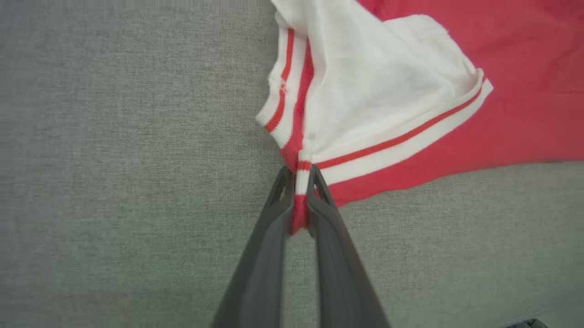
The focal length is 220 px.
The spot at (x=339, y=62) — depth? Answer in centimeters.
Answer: 11.6 centimeters
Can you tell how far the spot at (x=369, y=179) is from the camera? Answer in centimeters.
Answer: 13.2 centimeters
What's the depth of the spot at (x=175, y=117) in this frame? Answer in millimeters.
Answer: 120 millimeters
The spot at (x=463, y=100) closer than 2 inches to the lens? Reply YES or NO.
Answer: NO
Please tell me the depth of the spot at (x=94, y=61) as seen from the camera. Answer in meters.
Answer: 0.118 meters
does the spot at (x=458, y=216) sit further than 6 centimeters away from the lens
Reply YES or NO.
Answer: YES
